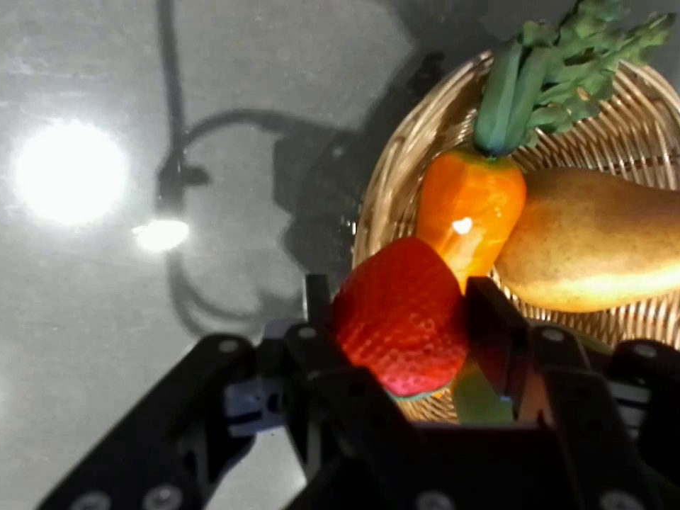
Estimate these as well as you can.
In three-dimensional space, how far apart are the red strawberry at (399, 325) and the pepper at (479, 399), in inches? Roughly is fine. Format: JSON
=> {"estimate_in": 4}
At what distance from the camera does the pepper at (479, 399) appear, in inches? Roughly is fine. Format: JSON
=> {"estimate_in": 9}
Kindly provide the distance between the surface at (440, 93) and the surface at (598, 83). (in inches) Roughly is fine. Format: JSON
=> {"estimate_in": 2}
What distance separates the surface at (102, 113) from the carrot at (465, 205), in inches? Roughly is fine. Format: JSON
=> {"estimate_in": 6}
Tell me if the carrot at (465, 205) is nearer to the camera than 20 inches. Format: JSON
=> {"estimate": true}
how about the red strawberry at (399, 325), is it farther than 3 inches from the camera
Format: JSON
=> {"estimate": true}
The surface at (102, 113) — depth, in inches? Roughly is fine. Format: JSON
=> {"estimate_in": 9}
